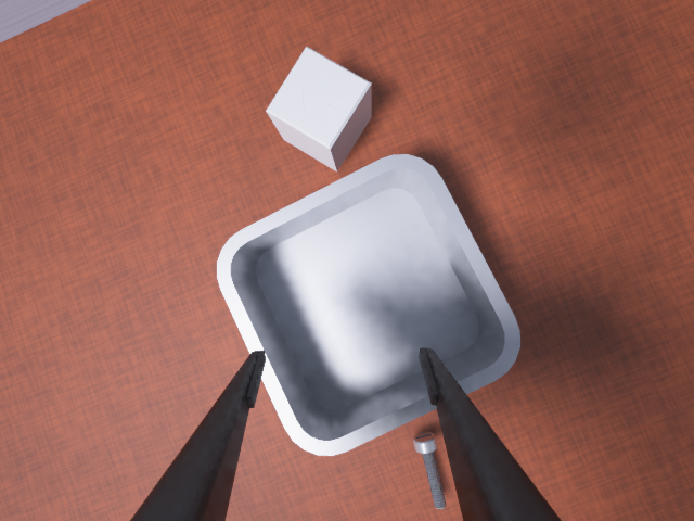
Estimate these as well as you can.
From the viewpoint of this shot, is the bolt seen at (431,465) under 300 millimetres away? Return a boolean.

true

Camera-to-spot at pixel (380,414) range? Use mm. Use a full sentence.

The estimated depth of the spot at pixel (380,414) from the camera is 146 millimetres.

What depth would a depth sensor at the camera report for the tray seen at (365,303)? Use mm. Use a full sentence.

The tray seen at (365,303) is at a depth of 177 millimetres.

